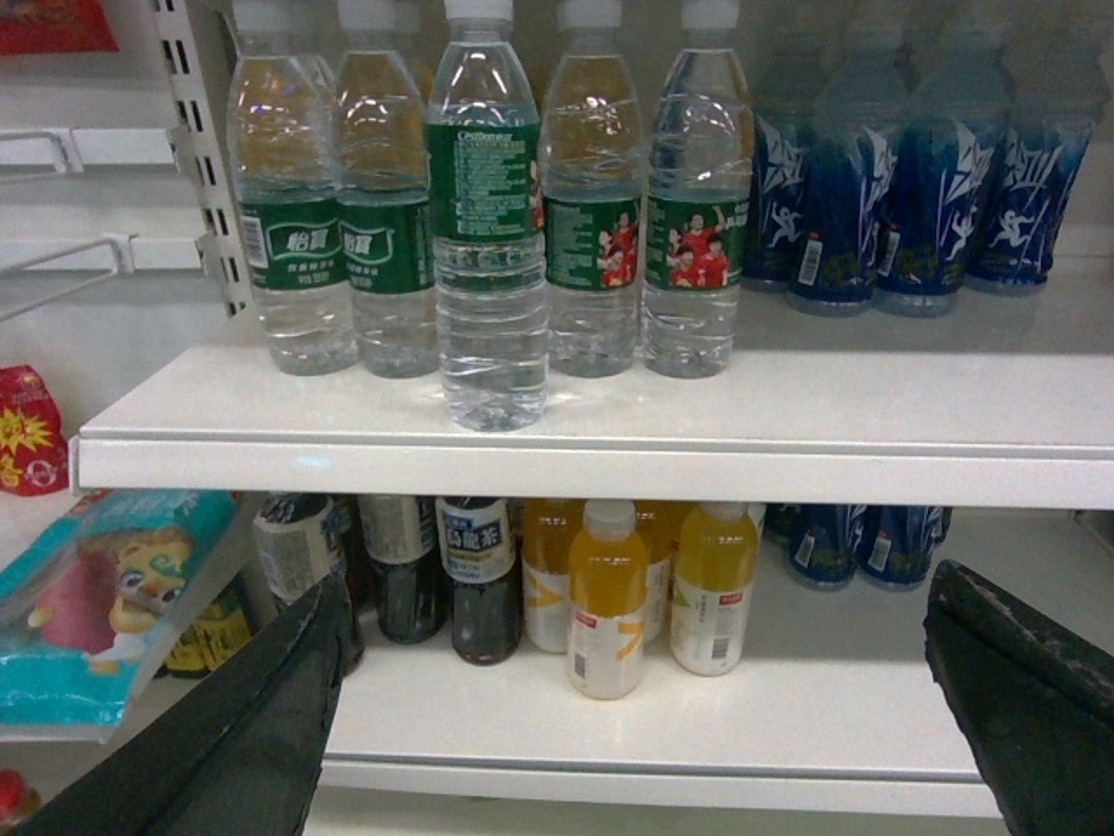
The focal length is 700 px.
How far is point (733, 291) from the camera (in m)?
0.447
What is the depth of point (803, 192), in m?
0.591
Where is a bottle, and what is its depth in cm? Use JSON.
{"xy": [481, 131], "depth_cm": 32.7}
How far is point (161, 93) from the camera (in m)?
0.635
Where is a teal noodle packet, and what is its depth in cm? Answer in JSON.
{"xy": [98, 600], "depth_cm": 57.0}
